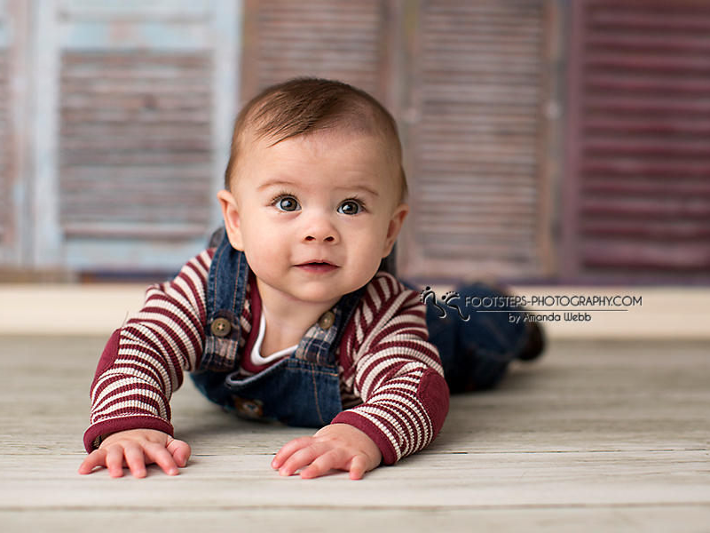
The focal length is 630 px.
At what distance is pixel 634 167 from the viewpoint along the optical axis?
2.15 m

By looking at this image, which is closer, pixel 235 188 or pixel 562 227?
pixel 235 188

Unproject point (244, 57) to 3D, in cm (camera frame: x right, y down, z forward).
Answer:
(-37, -70, 212)

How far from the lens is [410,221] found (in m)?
2.14

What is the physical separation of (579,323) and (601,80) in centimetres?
84

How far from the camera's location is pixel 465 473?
606 mm

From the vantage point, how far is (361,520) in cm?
49

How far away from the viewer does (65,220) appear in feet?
6.83

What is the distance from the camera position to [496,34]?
2158 mm

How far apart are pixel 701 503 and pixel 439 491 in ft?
0.73

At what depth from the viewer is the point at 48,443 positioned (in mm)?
708

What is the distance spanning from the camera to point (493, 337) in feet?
3.52

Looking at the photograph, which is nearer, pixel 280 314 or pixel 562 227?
pixel 280 314

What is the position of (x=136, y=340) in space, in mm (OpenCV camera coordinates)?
(-235, 80, 682)

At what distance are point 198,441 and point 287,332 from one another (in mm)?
157

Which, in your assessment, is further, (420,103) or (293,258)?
(420,103)

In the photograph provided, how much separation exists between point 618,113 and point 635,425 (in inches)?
63.6

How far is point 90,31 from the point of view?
2.09 meters

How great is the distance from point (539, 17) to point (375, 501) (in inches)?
79.4

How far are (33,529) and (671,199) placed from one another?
2.18 metres

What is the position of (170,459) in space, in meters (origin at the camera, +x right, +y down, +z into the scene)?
(-0.17, 0.18, 0.59)
